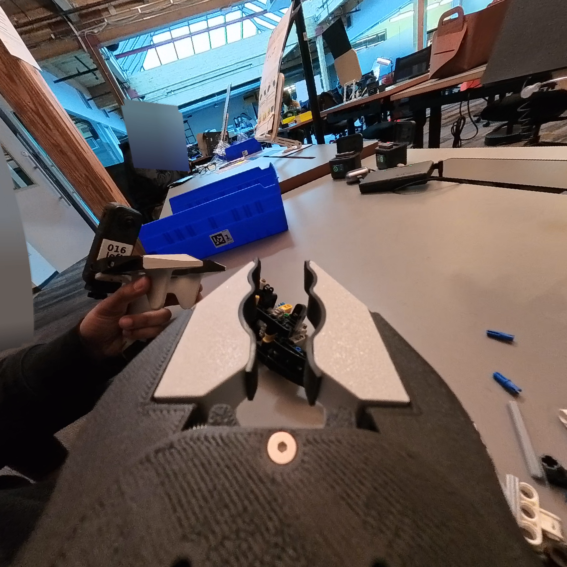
Question: the camera and the grey ribbed axle located at (521, 438) less than 9.2 centimetres apart?
Answer: no

Question: Less than 3.6 centimetres from the camera: is that where the point at (431, 398) is?
Answer: no

Question: Depth reading at the wooden post located at (52, 138)? Don't use digits.
Answer: one hundred thirty-two centimetres

Question: How far into the scene is the white holed beam located at (527, 509), counting from the camera? Don't use digits.
Answer: eleven centimetres

Question: The point at (373, 247) nearer to the lens than the ribbed blue plastic bin located at (215, 227)?
Answer: yes

Question: If you stretched a string from the white holed beam located at (527, 509) straight to the dark studded assembly located at (276, 353), how long would it be? Don't use digits.
Answer: sixteen centimetres

Question: Q: distance between the ribbed blue plastic bin located at (215, 227) and the grey ribbed axle located at (521, 438)? Don't use digits.
Answer: forty-six centimetres

Question: Find how much deeper the dark studded assembly located at (276, 353) is than the point at (404, 476) in this image. Don't use digits.
Answer: fifteen centimetres

